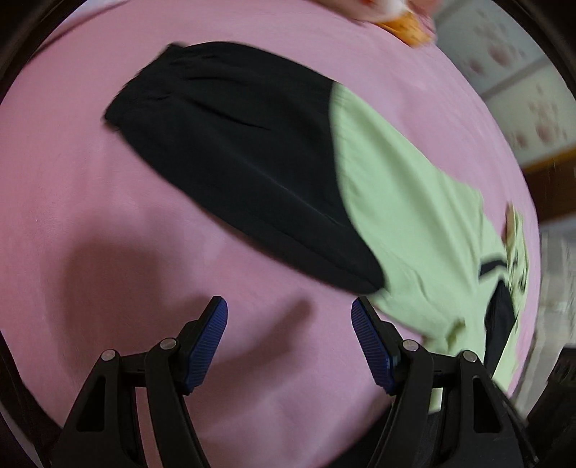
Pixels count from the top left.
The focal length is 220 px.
Query: please estimate depth for the point at (x=169, y=297)
(in metres) Number only.
Result: 0.134
Query: please estimate depth for the point at (x=267, y=114)
(in metres) Number only.
Result: 0.160
Query: Quick sanity check: the point at (x=399, y=368) more than 0.11 m out from the camera? True or false?
Result: false
Query: Which has the larger distance to the camera, the point at (x=149, y=367) or the point at (x=291, y=363)?
Result: point at (x=291, y=363)
Query: What is the distance between the camera and the point at (x=217, y=179)? (in metres) Number only.
Result: 0.146
Query: Along the viewing direction, how far away is the point at (x=286, y=199)? (in metres) Number only.
Result: 0.149
